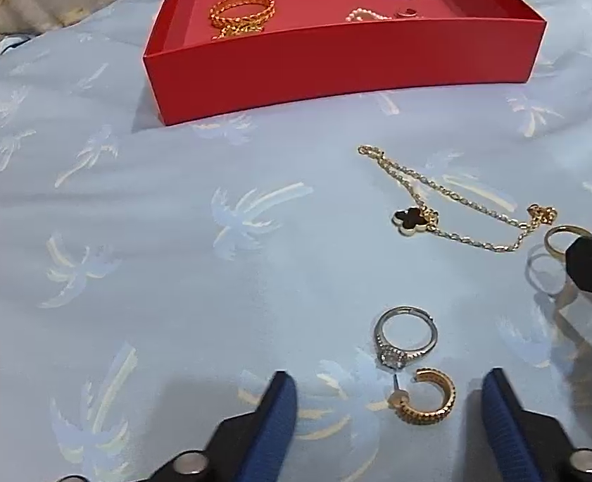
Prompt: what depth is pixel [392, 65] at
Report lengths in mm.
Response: 234 mm.

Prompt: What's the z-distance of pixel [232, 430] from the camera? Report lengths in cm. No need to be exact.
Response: 9 cm.

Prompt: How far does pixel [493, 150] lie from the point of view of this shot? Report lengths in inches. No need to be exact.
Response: 8 in.

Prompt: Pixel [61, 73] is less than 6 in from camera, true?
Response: No.

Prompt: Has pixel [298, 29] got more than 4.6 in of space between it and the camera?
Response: Yes.

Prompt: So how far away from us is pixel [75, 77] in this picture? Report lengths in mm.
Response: 320 mm.

